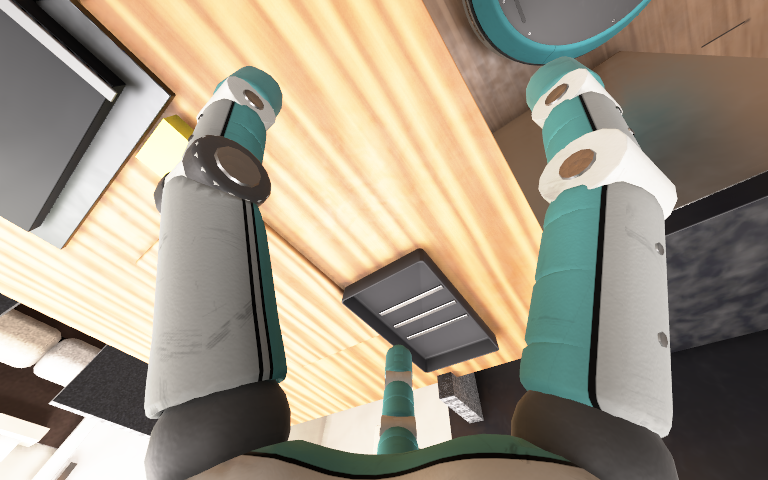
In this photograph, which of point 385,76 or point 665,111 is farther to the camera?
point 665,111

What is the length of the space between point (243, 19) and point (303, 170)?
0.699 feet

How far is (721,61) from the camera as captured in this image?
0.706 meters

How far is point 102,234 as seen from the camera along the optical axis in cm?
60.2

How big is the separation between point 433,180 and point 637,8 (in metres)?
0.923

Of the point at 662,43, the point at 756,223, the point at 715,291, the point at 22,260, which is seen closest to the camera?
the point at 756,223

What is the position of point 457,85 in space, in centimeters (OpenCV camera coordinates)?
(10.6, -22.2, 39.3)

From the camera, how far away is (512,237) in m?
0.540

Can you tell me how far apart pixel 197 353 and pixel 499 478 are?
0.041 meters

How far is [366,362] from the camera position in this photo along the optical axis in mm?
841

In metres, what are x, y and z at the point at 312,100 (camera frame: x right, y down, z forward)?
(-0.109, -0.212, 0.417)

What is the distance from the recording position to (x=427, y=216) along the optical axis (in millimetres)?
524

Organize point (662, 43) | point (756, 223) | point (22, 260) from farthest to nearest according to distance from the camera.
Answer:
point (662, 43)
point (22, 260)
point (756, 223)

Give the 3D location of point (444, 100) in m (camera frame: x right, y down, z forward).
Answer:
(0.090, -0.207, 0.406)

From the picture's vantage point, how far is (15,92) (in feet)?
1.322

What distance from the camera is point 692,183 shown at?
0.540 meters

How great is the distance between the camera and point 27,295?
0.748 m

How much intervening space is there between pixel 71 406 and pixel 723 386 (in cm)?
199.4

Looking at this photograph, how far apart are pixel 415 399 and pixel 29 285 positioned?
2.288m

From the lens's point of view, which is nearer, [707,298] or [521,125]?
[707,298]

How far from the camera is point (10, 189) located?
0.505m

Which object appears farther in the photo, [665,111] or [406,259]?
[665,111]

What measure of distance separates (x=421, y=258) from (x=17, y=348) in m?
1.917
